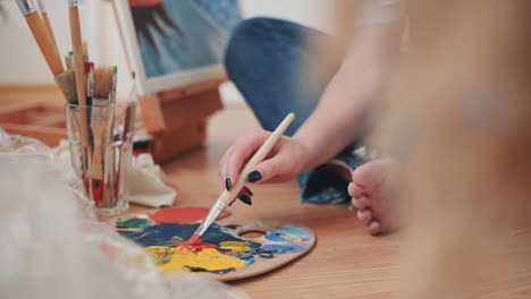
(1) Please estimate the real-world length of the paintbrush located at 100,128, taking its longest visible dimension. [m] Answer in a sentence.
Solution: In real life, the paintbrush located at 100,128 is about 0.193 meters long.
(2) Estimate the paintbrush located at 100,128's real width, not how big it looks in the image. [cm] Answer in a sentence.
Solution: To fit around the paintbrush located at 100,128, the fingers should spread 2.1 centimeters.
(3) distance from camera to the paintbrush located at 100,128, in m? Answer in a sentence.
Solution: Measured from the camera, the paintbrush located at 100,128 is 1.339 meters away.
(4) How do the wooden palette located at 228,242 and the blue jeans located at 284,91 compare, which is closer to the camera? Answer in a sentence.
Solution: Looking at the wooden palette located at 228,242 and the blue jeans located at 284,91, what sits nearer the lens is the wooden palette.
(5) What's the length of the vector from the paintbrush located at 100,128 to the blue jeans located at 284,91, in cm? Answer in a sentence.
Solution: A straight line from the paintbrush located at 100,128 to the blue jeans located at 284,91 would be 39.4 centimeters long.
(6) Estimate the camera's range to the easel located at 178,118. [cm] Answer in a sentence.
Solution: The range from the camera to the easel located at 178,118 is 179.4 centimeters.
